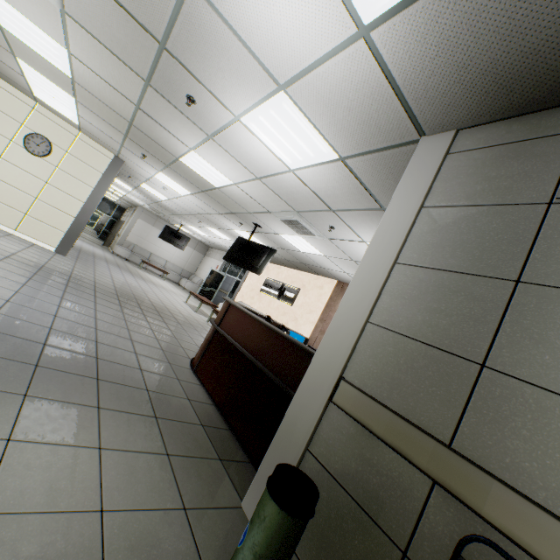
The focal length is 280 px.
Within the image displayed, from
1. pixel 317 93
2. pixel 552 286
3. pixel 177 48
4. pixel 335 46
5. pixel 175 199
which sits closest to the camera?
pixel 552 286

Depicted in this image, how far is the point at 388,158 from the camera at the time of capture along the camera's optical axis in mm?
2871

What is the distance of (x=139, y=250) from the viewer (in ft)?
57.0

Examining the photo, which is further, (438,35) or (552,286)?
(438,35)

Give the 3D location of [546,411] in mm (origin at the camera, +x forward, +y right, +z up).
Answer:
(1201, 1143, -565)

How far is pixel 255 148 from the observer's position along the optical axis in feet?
13.0

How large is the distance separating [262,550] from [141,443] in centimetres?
130

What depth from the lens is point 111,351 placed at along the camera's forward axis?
3500 mm

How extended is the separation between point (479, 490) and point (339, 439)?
77cm

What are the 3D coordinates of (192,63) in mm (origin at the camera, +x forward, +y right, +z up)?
(2973, -934, 2299)

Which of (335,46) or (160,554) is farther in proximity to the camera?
(335,46)

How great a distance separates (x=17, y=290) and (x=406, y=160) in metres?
5.14

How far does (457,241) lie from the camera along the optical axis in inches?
71.7

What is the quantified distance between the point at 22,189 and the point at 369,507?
998 centimetres

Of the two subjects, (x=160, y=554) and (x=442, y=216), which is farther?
(x=442, y=216)

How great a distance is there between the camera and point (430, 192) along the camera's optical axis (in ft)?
7.04

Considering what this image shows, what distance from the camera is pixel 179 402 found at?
10.2ft

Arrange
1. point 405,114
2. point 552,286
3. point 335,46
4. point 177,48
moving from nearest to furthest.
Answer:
point 552,286 → point 335,46 → point 405,114 → point 177,48

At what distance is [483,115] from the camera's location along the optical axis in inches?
78.5

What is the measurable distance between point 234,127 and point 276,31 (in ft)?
5.42

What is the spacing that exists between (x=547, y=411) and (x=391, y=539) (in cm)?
95

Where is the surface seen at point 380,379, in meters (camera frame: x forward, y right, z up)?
(1.78, 0.64, -0.63)

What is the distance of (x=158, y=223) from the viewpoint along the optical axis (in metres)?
17.9
